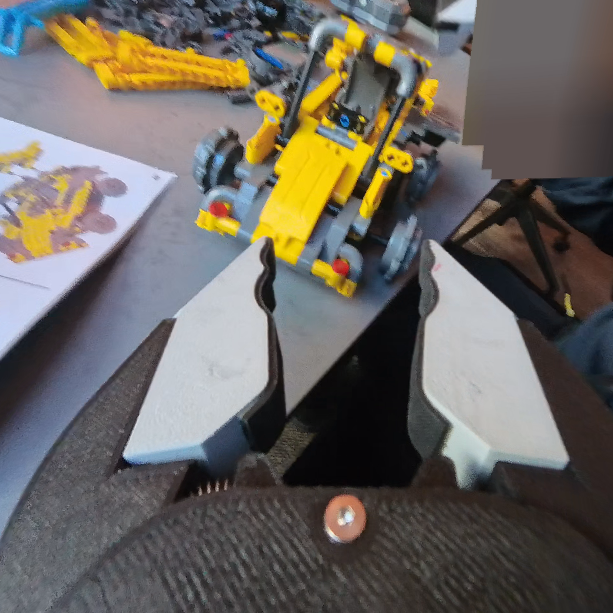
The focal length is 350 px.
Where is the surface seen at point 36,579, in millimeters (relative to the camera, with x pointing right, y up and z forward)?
(-35, -36, 56)

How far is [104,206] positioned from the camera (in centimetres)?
19.1

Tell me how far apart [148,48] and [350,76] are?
0.581 feet

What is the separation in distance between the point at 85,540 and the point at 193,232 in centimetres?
16.0

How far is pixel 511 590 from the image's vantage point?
0.044 m

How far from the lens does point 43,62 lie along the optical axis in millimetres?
248

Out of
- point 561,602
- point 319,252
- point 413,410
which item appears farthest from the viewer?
point 319,252

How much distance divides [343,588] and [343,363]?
0.134 metres

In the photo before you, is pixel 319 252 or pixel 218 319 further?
pixel 319 252

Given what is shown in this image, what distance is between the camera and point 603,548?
0.160 feet

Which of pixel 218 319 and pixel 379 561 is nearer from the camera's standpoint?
pixel 379 561

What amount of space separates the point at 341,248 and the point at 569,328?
0.884 ft

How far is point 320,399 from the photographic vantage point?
19.1cm

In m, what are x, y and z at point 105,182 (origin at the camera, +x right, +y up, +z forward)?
(-0.108, 0.070, 0.201)

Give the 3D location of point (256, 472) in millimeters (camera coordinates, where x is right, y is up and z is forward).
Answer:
(-8, -27, 63)

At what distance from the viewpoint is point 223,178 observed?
7.49 inches

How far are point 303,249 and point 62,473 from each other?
0.404ft

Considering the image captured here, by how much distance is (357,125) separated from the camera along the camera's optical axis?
18.0cm

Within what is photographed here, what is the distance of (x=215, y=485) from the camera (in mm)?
72

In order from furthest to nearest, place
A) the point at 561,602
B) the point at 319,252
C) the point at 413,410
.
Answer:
the point at 319,252, the point at 413,410, the point at 561,602

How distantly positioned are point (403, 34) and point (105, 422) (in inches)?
23.22

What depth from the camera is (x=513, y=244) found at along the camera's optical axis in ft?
4.342
